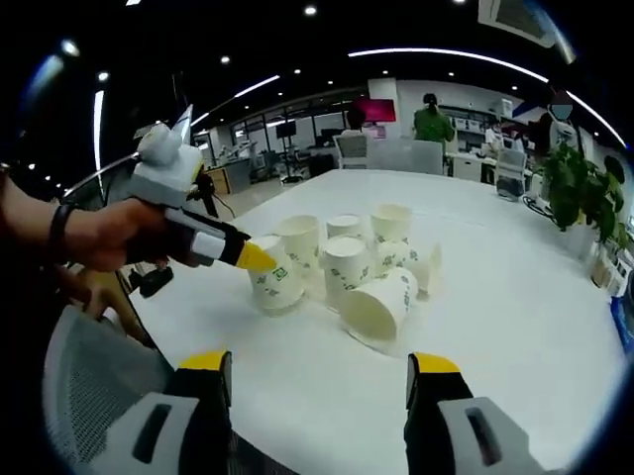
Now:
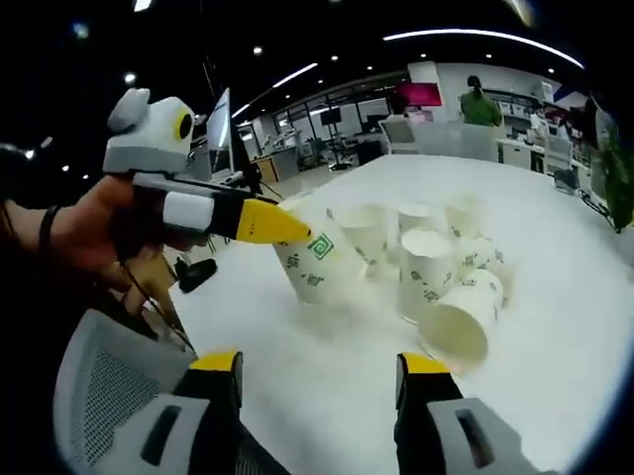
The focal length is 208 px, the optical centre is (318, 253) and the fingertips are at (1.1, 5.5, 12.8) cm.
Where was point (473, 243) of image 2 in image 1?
[392, 246]
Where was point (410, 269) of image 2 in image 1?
[330, 267]
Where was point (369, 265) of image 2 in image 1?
[303, 268]
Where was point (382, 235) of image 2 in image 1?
[314, 242]
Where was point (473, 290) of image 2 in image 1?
[383, 282]
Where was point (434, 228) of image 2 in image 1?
[357, 234]
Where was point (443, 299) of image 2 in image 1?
[355, 289]
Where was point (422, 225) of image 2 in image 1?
[347, 232]
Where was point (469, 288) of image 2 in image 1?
[380, 280]
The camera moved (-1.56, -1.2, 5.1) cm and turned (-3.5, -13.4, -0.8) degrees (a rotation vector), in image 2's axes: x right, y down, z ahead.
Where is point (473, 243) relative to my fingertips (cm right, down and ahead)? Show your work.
Match in image 1: (392, 246)
Lens distortion: too large to triangulate
Estimated depth ≈ 19.6 cm
Right of the camera ≈ 18.3 cm
Down from the camera ≈ -1.1 cm
From the fingertips = (right, down, depth) - fingertips = (18.3, -1.1, 19.6) - (1.1, 5.5, 12.8) = (17.2, -6.6, 6.8) cm
If I closed now, would that point be between the fingertips? no
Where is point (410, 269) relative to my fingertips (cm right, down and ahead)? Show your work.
Match in image 1: (330, 267)
Lens distortion: too large to triangulate
Estimated depth ≈ 18.0 cm
Right of the camera ≈ 8.6 cm
Down from the camera ≈ 1.5 cm
From the fingertips = (right, down, depth) - fingertips = (8.6, 1.5, 18.0) - (1.1, 5.5, 12.8) = (7.5, -4.0, 5.2) cm
If I closed now, would that point be between the fingertips? no
